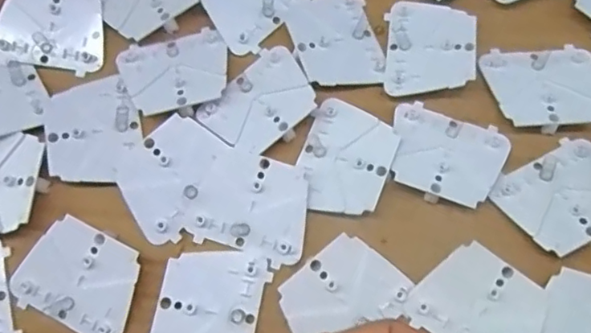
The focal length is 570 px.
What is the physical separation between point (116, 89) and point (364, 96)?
183 millimetres

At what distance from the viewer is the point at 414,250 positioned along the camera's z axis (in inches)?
15.69

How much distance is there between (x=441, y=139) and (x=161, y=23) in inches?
8.89

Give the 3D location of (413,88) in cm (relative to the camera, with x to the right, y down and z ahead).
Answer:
(8.7, -5.7, 41.4)

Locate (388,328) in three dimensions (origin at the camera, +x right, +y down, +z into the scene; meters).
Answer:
(0.049, 0.083, 0.306)

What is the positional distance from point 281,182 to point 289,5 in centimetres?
14.4

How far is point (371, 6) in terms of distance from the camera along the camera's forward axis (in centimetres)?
44.3

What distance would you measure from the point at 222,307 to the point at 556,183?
0.791 feet

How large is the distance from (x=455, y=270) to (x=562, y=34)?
20.3 centimetres

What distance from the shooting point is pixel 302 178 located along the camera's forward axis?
1.312ft

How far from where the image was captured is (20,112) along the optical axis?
1.362 feet

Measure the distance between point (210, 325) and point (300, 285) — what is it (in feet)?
0.209

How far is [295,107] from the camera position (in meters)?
0.411

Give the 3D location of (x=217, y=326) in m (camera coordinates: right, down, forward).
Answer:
(-0.050, 0.102, 0.382)

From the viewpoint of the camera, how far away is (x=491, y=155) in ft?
1.318

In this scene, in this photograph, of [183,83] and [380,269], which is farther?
[183,83]

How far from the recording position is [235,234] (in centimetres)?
39.8

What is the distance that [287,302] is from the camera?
0.376 m

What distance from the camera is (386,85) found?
41.9 cm
